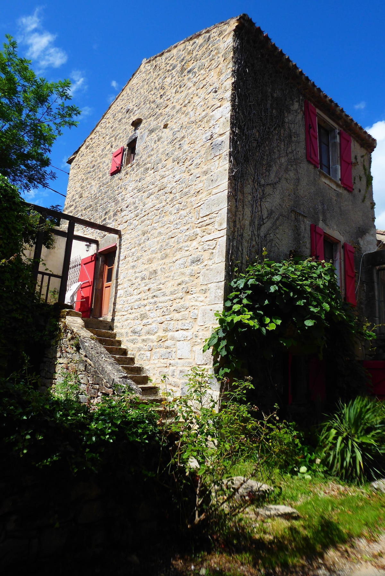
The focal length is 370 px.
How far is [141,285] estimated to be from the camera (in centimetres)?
686

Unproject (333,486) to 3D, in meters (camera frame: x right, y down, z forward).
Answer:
(1.56, 2.20, 4.09)

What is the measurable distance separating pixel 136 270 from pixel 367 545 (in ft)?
17.7

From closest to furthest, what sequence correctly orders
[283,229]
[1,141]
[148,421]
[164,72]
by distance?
[148,421], [283,229], [164,72], [1,141]

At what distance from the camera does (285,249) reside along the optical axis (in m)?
6.19

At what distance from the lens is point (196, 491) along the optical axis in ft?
9.87

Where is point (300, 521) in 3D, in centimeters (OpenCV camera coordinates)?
(96, 206, 326)

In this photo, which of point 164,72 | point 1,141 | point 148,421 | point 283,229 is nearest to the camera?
point 148,421

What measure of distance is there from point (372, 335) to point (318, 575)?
4.26m

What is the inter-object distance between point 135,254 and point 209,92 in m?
3.15

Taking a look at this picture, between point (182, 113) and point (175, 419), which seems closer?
point (175, 419)

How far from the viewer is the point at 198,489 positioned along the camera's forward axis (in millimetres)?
2984

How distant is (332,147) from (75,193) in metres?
6.72

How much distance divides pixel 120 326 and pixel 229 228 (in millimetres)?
3153

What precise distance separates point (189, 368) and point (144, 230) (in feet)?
9.98

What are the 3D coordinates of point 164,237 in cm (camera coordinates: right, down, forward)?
(-49, -88, 651)

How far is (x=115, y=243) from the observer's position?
7.92 meters

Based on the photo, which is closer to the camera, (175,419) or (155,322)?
(175,419)

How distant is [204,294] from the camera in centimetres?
538

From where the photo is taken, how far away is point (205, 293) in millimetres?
5352

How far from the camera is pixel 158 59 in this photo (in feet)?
26.1

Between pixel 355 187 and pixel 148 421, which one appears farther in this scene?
pixel 355 187

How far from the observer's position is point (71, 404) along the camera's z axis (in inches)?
116
